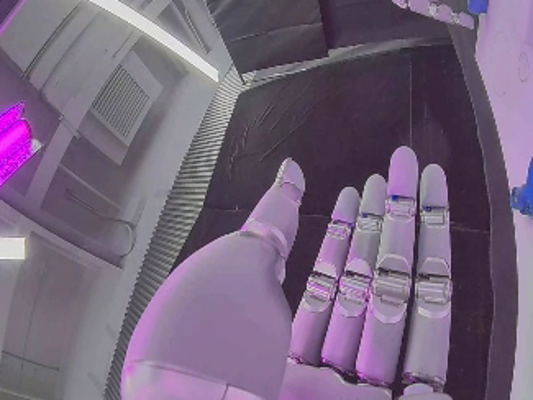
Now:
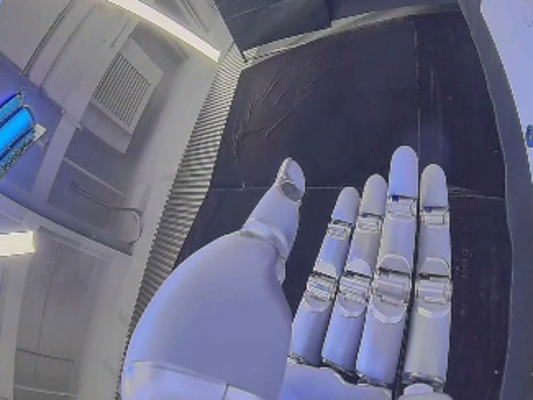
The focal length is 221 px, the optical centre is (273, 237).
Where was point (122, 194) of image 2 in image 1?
[115, 205]
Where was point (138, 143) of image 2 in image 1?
[134, 156]
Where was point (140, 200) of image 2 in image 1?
[133, 214]
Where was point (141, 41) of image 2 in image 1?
[142, 55]
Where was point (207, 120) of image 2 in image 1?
[204, 139]
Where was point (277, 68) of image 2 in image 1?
[275, 93]
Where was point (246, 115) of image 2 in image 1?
[242, 138]
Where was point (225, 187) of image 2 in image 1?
[218, 208]
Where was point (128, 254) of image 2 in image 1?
[119, 267]
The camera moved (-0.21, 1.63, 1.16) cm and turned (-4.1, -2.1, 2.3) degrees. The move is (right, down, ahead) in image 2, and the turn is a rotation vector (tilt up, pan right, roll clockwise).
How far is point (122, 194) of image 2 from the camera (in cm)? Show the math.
In image 1: (115, 205)
Lens distortion: too large to triangulate
Depth ≈ 169.5 cm
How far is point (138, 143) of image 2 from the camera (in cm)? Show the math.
In image 1: (134, 156)
Lens distortion: too large to triangulate
Depth ≈ 173.6 cm
